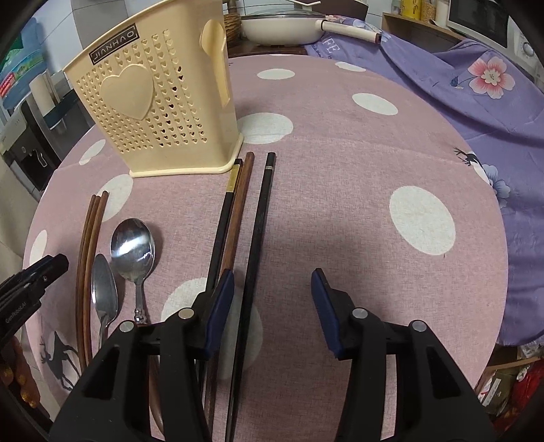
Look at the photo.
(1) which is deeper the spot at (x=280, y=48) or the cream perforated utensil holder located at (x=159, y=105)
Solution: the spot at (x=280, y=48)
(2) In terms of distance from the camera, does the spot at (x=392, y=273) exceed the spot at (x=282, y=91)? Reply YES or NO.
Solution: NO
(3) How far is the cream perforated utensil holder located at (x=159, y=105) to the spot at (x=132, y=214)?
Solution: 106 mm
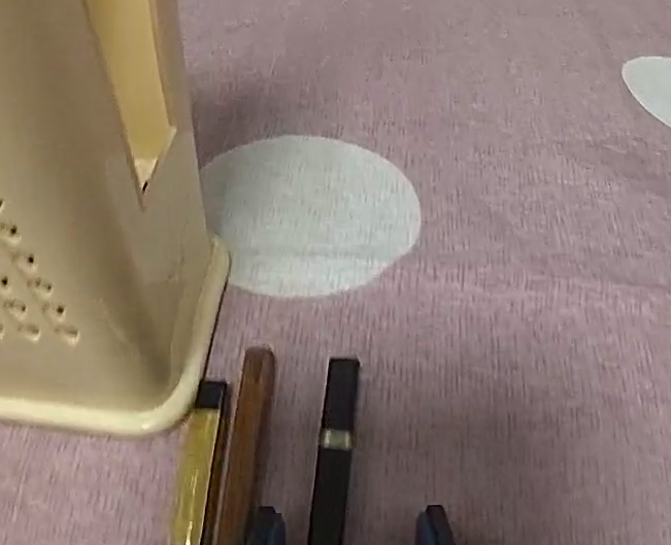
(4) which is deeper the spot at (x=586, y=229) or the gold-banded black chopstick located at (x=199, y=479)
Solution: the spot at (x=586, y=229)
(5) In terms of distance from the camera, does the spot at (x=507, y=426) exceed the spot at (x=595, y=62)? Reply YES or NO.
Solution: NO
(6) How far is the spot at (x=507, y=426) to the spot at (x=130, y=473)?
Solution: 88 mm
